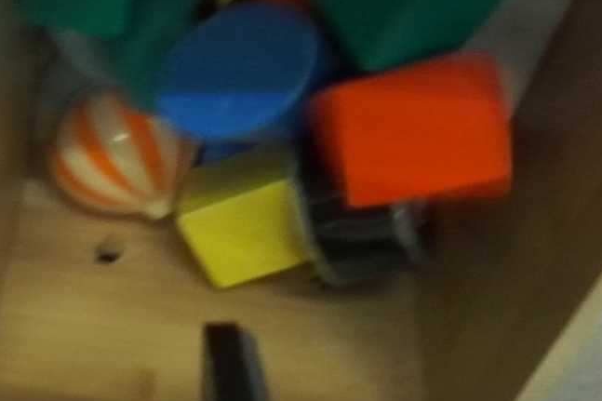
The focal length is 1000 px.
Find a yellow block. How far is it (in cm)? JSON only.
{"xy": [234, 207], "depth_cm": 30.8}
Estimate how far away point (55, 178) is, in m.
0.33
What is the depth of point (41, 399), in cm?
29.2
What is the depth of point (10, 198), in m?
0.30
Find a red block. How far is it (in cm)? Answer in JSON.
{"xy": [408, 124], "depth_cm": 25.0}
